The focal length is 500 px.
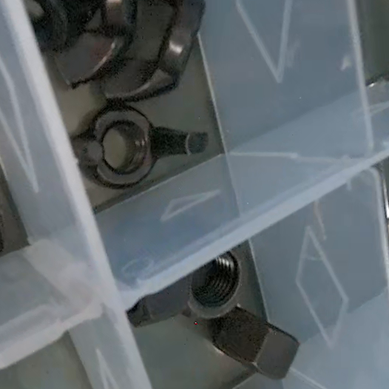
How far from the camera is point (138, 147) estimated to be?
13.8 centimetres

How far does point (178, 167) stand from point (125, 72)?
0.100 ft

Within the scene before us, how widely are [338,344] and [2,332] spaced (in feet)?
0.318

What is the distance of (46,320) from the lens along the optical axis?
0.080 metres

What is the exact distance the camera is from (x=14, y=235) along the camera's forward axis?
0.128 meters

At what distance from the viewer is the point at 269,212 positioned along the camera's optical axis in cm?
9.8

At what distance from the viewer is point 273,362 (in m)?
0.145

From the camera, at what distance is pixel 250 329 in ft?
0.478

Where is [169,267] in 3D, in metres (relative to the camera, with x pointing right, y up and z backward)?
(-0.005, -0.013, -0.088)

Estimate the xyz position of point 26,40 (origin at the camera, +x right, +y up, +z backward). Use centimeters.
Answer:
(-2.4, 2.0, -7.2)

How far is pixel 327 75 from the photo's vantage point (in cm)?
11.2

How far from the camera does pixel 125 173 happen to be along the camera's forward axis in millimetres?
136

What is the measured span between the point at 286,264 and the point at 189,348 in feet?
0.133

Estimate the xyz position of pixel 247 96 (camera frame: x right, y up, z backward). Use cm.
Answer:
(1.3, 2.3, -13.8)

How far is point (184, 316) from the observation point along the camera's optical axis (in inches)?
5.70
